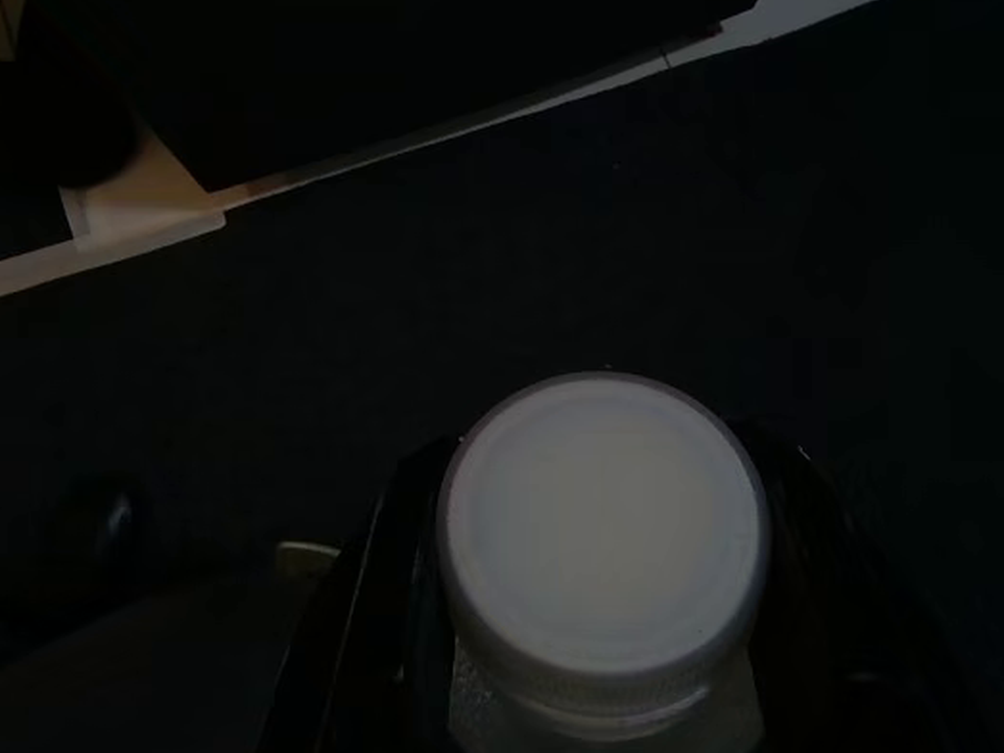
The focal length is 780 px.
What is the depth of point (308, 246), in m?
0.68
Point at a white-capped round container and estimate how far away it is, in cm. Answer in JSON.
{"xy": [603, 513], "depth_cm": 7.7}
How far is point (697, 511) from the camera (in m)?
0.08
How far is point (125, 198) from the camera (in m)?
0.69
